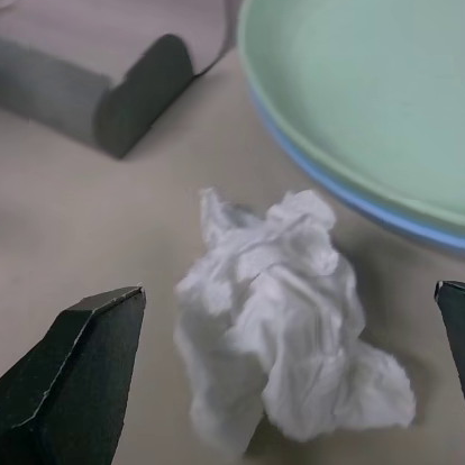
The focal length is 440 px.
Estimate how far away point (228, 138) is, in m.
0.177
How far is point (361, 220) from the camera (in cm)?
14.8
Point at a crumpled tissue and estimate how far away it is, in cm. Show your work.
Pixel: (279, 317)
Edge pixels: (267, 210), (307, 440)
Span in the image = √((307 − 267)² + (440 − 210)²) = 233 px
True span ≈ 5.7 cm
Distance = focal length × true span / span in the image = 440 × 5.7 / 233 = 10.8 cm
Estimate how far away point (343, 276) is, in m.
0.112
